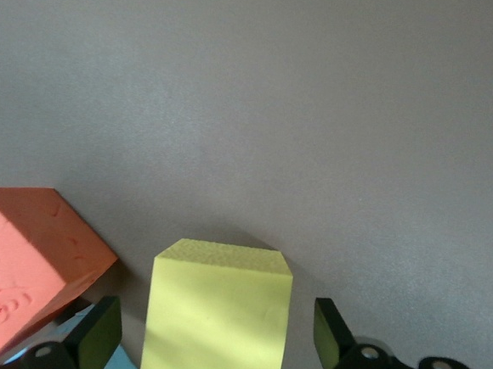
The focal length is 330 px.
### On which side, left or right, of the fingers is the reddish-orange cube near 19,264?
Left

